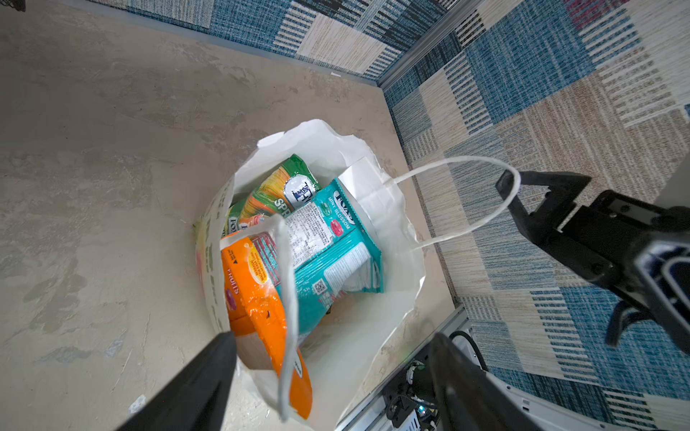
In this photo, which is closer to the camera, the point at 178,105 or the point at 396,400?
the point at 178,105

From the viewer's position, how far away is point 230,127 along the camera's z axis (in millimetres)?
447

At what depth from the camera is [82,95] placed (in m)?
0.334

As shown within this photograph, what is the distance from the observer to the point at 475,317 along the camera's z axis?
2.426ft

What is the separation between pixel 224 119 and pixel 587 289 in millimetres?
843

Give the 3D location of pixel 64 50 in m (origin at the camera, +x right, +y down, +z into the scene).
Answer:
(-0.376, -0.208, 0.336)

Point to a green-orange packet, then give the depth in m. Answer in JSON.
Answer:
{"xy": [275, 187], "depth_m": 0.276}

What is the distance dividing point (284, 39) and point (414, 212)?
565mm

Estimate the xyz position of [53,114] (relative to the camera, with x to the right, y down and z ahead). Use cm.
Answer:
(-36.3, -11.5, 31.0)

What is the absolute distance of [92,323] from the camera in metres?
0.282

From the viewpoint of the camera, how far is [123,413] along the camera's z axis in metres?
0.277

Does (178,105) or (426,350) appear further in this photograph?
(426,350)

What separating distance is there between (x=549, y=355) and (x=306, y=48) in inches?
37.98

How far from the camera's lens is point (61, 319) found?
0.269 m

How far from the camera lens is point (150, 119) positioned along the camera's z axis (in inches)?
14.74

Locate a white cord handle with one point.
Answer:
(290, 299)

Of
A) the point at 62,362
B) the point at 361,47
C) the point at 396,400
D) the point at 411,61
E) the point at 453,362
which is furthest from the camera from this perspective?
the point at 411,61

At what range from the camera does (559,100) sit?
54.2cm

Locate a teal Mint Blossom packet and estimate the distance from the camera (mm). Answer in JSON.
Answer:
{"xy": [336, 261], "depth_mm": 286}

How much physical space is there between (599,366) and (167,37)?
43.16 inches
